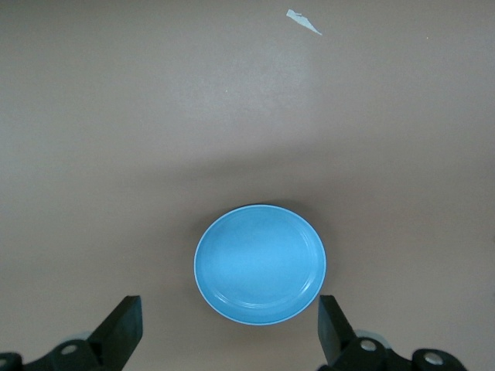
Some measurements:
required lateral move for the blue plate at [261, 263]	right
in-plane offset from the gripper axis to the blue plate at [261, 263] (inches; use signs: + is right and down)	(1.1, 3.2)
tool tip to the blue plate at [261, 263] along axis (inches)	11.9
